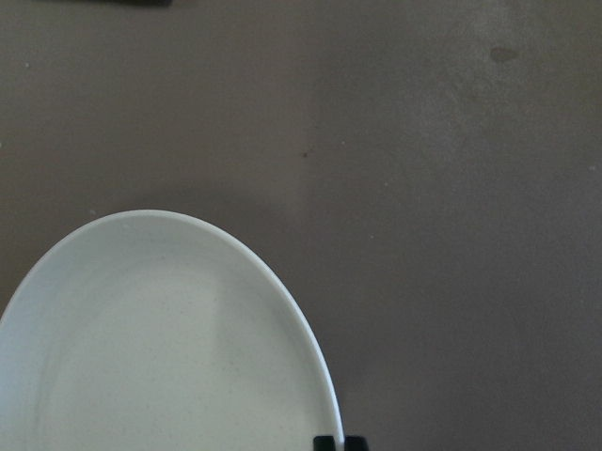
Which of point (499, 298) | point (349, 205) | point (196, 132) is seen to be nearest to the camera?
point (499, 298)

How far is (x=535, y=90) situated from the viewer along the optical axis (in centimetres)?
21.5

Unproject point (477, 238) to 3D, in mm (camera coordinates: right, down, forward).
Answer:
(84, 7, 208)

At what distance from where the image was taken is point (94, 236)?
0.217 m

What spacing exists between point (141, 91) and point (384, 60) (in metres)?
0.143

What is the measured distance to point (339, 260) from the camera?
8.65 inches

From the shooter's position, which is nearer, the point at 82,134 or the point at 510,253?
the point at 510,253

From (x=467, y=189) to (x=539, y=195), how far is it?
32 millimetres

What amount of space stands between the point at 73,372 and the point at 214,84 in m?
0.175

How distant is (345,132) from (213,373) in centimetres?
14.0

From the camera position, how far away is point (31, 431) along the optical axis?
0.726ft

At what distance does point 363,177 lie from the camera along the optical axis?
0.737 ft

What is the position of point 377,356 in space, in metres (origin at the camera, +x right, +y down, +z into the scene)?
(0.036, 0.064, 0.208)

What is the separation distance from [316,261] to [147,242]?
0.087 m

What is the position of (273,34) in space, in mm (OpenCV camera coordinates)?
(-17, -109, 249)

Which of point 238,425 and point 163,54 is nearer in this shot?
point 238,425

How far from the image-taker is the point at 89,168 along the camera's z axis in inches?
10.17

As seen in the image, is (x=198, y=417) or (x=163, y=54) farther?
(x=163, y=54)

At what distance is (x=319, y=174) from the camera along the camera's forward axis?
230 mm

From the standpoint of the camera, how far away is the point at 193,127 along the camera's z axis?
0.817 feet

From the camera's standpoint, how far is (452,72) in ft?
0.737

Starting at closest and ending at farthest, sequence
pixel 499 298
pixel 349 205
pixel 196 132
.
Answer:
1. pixel 499 298
2. pixel 349 205
3. pixel 196 132

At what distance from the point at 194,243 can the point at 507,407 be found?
166 millimetres
